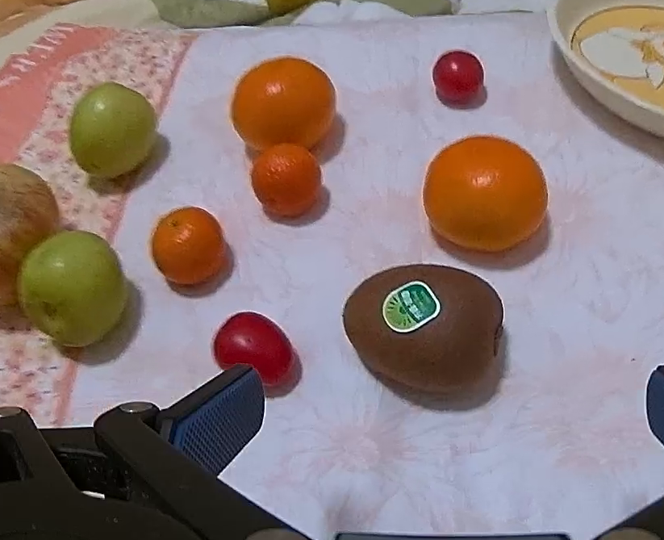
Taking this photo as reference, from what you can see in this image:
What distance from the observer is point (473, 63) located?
1.104 ft

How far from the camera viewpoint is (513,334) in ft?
0.834

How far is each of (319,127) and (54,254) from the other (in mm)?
153

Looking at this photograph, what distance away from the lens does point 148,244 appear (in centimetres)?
31.4

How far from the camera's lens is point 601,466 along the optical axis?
213mm

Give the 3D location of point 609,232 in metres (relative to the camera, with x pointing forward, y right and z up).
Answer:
(0.280, 0.138, 0.018)

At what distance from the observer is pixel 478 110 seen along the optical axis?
34.5 centimetres

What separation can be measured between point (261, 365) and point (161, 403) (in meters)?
0.054

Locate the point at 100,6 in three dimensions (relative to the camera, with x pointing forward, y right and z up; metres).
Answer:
(0.778, -0.354, 0.370)

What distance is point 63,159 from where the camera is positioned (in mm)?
368

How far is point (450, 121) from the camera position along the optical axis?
1.117 feet

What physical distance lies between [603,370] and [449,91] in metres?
0.188

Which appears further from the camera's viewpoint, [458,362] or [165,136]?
[165,136]

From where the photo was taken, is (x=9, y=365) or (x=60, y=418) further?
(x=9, y=365)

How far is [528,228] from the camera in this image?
26.1 centimetres

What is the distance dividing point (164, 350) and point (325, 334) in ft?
0.252

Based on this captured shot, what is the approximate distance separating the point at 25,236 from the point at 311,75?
0.172 metres

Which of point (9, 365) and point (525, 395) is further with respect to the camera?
point (9, 365)

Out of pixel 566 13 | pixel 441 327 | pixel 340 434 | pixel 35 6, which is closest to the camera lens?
pixel 441 327

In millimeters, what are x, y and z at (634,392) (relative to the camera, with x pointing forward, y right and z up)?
(228, 125, -54)

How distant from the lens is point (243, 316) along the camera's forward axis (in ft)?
0.826

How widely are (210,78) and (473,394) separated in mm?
277

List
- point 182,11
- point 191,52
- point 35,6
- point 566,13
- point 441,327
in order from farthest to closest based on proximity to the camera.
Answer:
point 35,6
point 182,11
point 191,52
point 566,13
point 441,327
